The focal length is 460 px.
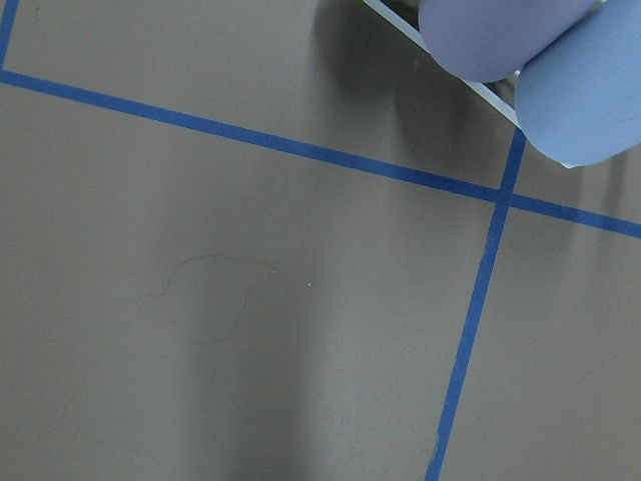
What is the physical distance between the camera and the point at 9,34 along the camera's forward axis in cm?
35.1

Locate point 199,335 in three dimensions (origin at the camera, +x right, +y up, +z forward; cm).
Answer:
(-9.2, -7.3, 35.1)

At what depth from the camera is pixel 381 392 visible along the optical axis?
0.347 metres

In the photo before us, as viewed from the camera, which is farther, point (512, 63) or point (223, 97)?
point (223, 97)

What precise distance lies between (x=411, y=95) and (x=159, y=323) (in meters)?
0.254

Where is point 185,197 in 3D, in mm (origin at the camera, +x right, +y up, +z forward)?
(-102, 31, 349)

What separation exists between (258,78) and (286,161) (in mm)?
65

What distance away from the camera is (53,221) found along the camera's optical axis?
1.155 feet

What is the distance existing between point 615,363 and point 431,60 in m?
0.262

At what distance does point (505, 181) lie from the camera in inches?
13.41

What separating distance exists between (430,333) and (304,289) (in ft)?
0.325

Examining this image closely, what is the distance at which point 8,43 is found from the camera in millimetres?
351

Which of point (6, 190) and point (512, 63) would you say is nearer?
point (512, 63)

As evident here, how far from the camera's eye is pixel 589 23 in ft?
0.713

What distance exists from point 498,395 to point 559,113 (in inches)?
8.16

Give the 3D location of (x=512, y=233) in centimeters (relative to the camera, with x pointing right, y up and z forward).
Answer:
(14.2, 0.4, 34.1)

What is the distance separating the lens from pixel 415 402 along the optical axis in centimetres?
34.6

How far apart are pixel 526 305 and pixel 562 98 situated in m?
0.160

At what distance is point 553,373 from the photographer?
0.343m

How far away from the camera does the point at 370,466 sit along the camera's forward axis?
349 millimetres
